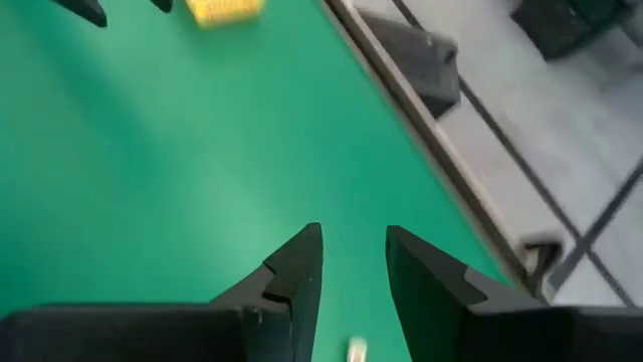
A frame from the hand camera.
- what depth is the point at (526, 83) at
- around 1.94 m
- The point at (312, 157): less than 0.9 m from camera?
- yep
- Does the point at (210, 181) lie farther from the camera than the point at (543, 162)?
- nope
- whats closer to the camera the point at (527, 34) or the point at (593, 231)
- the point at (593, 231)
- i need the depth for the point at (304, 266)
- around 0.07 m
